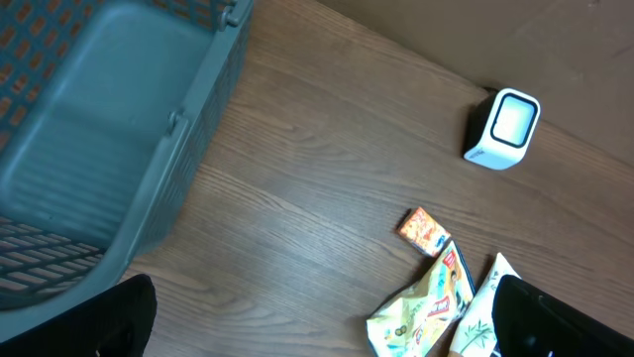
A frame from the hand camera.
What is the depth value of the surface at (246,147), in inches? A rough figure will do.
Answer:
Approximately 21 in.
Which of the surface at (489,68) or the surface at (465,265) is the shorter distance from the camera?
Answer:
That would be the surface at (465,265).
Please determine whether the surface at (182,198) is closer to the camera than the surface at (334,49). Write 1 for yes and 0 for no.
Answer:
1
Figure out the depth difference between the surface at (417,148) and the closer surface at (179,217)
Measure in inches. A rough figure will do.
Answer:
By about 4 in.
